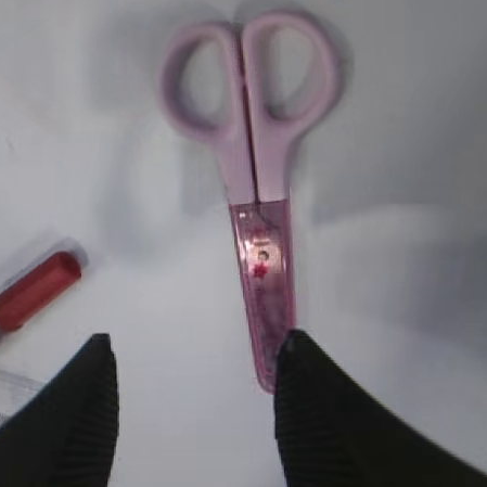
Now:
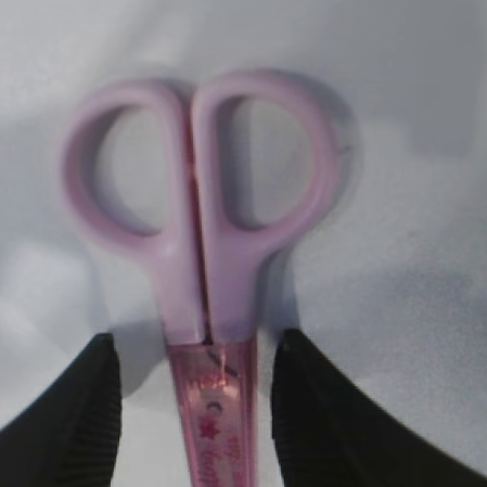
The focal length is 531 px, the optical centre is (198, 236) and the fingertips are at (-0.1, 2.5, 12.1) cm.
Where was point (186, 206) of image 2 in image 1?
[239, 105]
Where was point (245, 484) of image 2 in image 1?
[286, 311]
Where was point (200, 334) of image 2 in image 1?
[251, 196]
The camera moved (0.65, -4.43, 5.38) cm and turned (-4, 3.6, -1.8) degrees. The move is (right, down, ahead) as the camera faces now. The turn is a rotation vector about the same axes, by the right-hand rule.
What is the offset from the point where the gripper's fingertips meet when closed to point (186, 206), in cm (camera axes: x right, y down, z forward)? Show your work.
Match in image 1: (239, 105)
Lens distortion: small
Corrected for the turn = (239, 105) rotated by (4, -3.6, 1.8) degrees = (211, 66)
Parallax in y = 66 - 206 = -140 px
Pixels from centre = 66 - 236 = -170 px
Depth = (focal length × move down - pixels from centre × move ahead) / parallax = (531 × (-4.43) - (-170) × 5.38) / (-140) = (-2352.33 - (-914.6)) / (-140) = -1437.73 / (-140) = 10.3 cm
Right of the camera = (x - centre x) × depth / focal length = (186 - 198) × 10.3 / 531 = -0.2 cm
Down from the camera = (y - centre y) × depth / focal length = (206 - 236) × 10.3 / 531 = -0.6 cm
Offset = (right, down, depth) - fingertips = (-0.2, -0.6, 10.3) - (-0.1, 2.5, 12.1) = (-0.1, -3.1, -1.8) cm
Between the fingers? no
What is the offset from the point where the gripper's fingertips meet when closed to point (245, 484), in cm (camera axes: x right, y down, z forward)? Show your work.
Match in image 1: (286, 311)
Lens distortion: small
Corrected for the turn = (286, 311) rotated by (4, -3.6, 1.8) degrees = (250, 275)
Parallax in y = 275 - 484 = -209 px
Pixels from centre = 275 - 236 = 39 px
Depth = (focal length × move down - pixels from centre × move ahead) / parallax = (531 × (-4.43) - 39 × 5.38) / (-209) = (-2352.33 - 209.82) / (-209) = -2562.15 / (-209) = 12.3 cm
Right of the camera = (x - centre x) × depth / focal length = (245 - 198) × 12.3 / 531 = 1.1 cm
Down from the camera = (y - centre y) × depth / focal length = (484 - 236) × 12.3 / 531 = 5.7 cm
Offset = (right, down, depth) - fingertips = (1.1, 5.7, 12.3) - (-0.1, 2.5, 12.1) = (1.2, 3.2, 0.2) cm
Between the fingers? no
